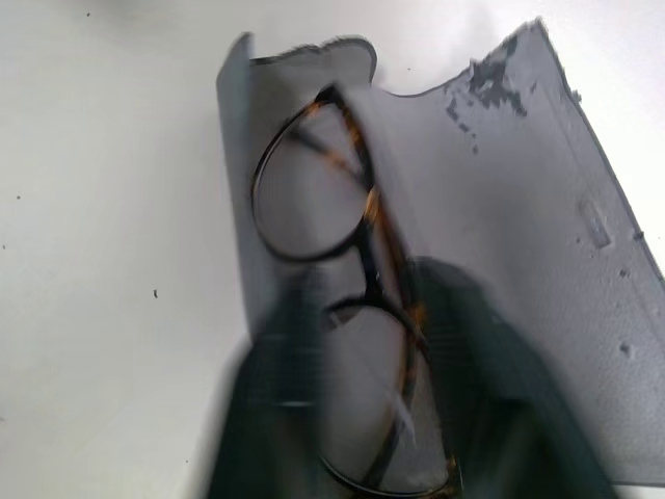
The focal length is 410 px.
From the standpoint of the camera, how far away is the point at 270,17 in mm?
170

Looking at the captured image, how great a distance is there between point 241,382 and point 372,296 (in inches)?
2.38

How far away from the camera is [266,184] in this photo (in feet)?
0.44

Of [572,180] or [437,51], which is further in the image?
[437,51]

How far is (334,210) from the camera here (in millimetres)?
133

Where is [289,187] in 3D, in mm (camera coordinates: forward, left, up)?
(134, 12, 20)

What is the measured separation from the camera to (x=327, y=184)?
135mm

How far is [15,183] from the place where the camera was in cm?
13.5

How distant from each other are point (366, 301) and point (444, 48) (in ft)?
0.41

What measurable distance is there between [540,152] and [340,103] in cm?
6.8

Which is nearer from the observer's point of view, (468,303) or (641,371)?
(468,303)

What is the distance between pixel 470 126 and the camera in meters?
0.14

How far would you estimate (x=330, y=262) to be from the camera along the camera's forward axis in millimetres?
126

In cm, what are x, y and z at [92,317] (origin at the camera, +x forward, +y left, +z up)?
(12.6, 7.2, -2.1)

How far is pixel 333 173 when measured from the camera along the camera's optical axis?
137 mm
